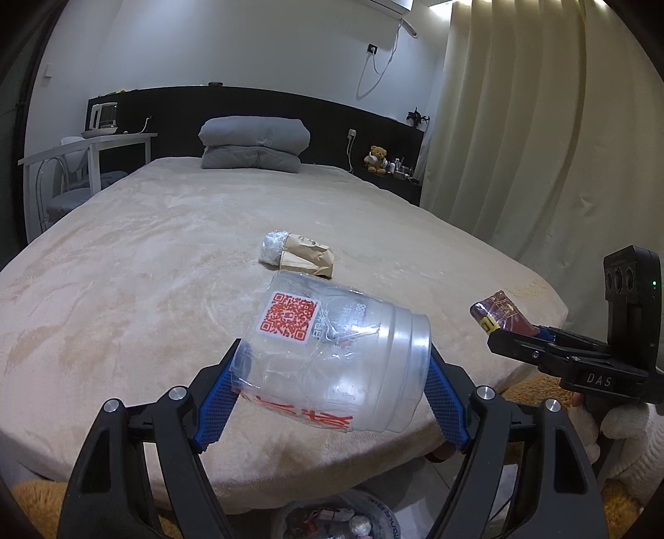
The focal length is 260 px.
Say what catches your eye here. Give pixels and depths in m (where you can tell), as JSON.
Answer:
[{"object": "clear plastic cup", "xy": [332, 353]}, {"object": "beige bed", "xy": [145, 248], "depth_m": 0.369}]

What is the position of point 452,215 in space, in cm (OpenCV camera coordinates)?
(97.4, -44.2, 189.5)

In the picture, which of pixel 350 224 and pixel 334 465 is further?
pixel 350 224

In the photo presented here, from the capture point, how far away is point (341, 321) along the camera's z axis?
9.7cm

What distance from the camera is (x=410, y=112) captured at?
2.136 metres

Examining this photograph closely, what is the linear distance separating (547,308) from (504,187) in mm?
1214

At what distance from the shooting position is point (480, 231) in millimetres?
1588

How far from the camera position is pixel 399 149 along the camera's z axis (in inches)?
87.89

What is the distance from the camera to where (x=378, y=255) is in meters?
0.533

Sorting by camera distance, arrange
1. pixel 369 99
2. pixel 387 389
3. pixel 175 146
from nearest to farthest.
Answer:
1. pixel 387 389
2. pixel 175 146
3. pixel 369 99

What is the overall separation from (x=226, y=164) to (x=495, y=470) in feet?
5.282

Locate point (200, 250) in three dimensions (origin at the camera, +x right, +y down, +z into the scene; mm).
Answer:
(-230, -35, 409)

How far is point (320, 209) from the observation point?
2.492 ft

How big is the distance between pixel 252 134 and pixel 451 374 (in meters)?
1.589

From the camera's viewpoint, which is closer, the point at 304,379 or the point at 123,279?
the point at 304,379

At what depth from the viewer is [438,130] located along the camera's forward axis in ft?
6.046

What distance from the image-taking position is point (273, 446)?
0.599ft

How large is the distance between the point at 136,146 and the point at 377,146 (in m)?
2.036
